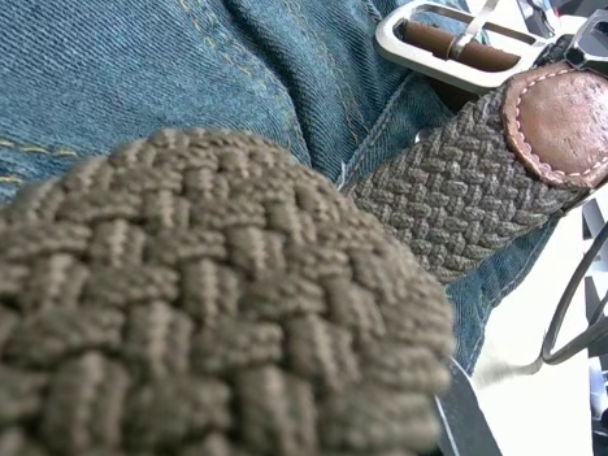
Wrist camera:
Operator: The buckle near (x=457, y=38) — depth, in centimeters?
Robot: roughly 18.1 cm
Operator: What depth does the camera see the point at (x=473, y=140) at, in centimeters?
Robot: roughly 12.4 cm
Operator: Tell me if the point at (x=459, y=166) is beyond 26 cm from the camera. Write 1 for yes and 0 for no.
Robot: 0
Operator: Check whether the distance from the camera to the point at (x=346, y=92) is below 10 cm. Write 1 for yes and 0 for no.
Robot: 0
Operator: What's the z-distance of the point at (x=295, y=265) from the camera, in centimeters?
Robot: roughly 5.7 cm
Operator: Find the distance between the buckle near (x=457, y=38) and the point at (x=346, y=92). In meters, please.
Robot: roughly 0.047 m
